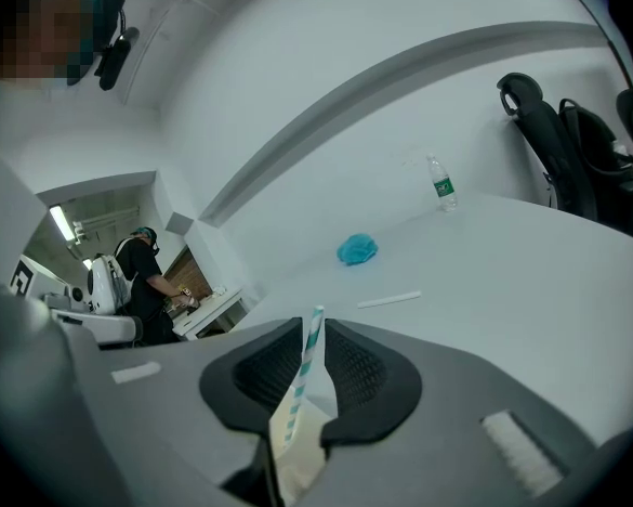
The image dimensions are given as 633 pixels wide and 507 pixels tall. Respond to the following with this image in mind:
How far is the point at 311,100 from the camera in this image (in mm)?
635

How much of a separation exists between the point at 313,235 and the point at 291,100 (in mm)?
829

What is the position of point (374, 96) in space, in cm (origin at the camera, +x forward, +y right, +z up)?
(63.2, 32.0, 83.5)

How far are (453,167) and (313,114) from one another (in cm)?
80.8

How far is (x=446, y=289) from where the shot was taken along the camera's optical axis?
237mm

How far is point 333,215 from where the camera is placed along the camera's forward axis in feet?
3.224

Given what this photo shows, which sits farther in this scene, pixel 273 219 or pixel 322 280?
pixel 273 219

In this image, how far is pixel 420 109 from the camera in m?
0.579

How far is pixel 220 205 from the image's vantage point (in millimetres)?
1321

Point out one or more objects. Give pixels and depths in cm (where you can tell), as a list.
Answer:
- straw (306,363)
- small bottle (442,187): 48.7 cm
- cup (299,444)

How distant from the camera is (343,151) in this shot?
0.818 meters

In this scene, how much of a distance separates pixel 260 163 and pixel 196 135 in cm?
72.1

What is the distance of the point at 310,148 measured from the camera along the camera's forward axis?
0.881m

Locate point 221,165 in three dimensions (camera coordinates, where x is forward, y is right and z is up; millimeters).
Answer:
(1001, -703, 640)

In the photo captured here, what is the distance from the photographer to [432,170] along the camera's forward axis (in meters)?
0.490

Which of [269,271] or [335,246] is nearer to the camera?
[335,246]

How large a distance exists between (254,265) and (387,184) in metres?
1.248

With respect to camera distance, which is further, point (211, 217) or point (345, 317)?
point (211, 217)
